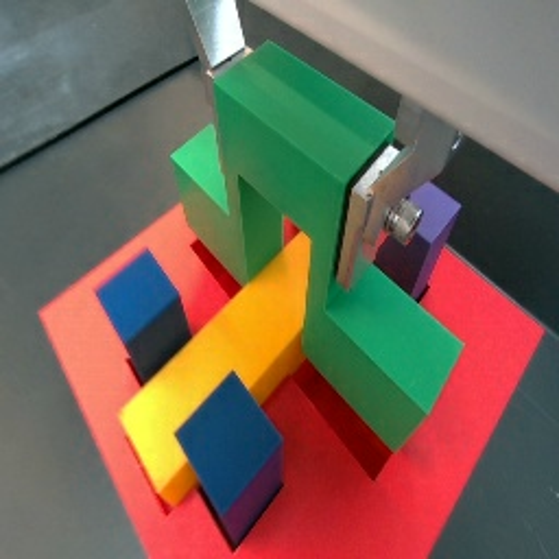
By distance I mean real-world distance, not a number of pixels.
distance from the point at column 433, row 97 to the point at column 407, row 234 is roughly 4.7 centimeters
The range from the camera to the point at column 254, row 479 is 12.8 centimeters.
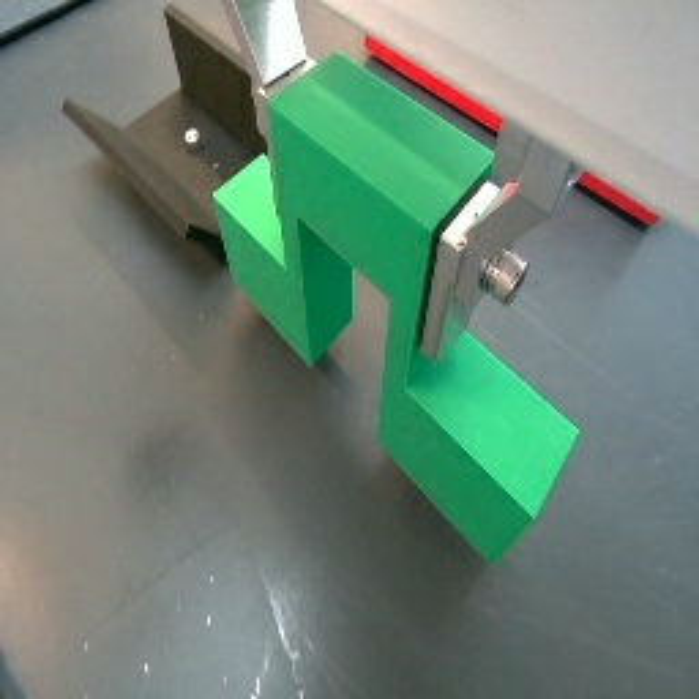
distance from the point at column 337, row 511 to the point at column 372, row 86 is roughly 13.3 centimeters
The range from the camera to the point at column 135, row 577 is 18.1 centimeters.
